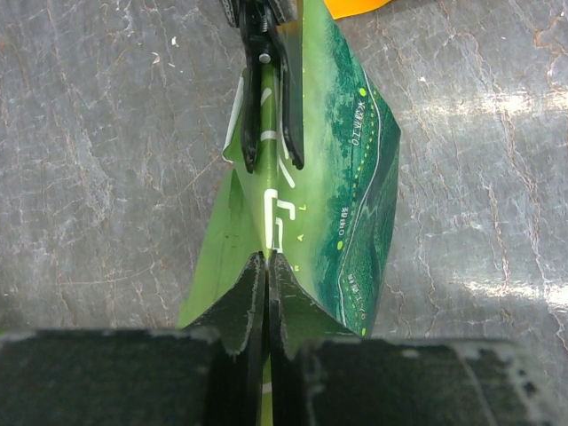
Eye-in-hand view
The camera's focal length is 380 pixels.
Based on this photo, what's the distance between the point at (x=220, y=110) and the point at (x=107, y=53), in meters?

0.141 m

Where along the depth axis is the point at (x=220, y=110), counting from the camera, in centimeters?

35.9 cm

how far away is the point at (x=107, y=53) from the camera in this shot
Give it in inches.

15.2 in

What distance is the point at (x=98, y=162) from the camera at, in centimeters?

38.9 cm

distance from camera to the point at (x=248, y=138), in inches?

5.8 in

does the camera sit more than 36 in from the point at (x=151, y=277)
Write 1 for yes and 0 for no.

0

